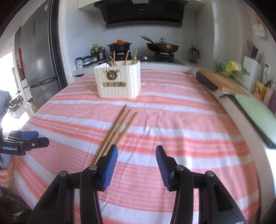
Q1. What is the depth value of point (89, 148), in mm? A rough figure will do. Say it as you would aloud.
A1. two hundred seventeen millimetres

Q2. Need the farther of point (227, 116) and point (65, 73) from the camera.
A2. point (65, 73)

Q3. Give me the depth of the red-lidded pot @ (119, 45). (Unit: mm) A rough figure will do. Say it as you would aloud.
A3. eight hundred twenty millimetres

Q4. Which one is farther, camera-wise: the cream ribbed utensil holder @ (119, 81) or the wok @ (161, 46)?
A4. the wok

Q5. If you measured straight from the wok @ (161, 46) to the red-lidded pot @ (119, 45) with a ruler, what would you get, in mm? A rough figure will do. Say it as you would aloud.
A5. three hundred ninety millimetres

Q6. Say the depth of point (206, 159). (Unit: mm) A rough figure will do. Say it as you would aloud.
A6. one hundred seventy-eight millimetres

